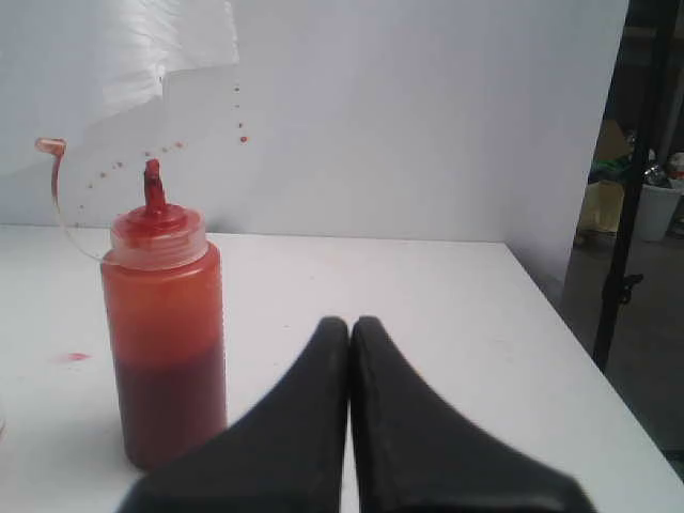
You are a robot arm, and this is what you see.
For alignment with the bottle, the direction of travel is left.
